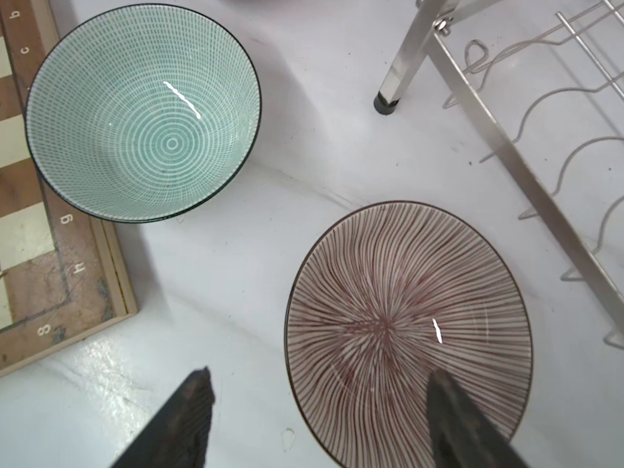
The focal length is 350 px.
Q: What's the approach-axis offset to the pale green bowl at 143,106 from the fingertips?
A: Close to 6.3 inches.
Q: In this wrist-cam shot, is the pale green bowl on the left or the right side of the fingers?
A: That's left.
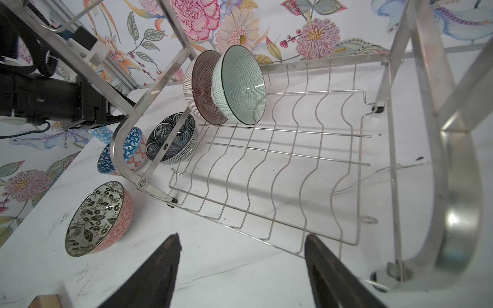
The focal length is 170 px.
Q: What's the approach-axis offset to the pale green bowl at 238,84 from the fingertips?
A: Close to 10.1 inches.
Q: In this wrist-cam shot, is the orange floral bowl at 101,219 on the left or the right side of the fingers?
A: That's left.
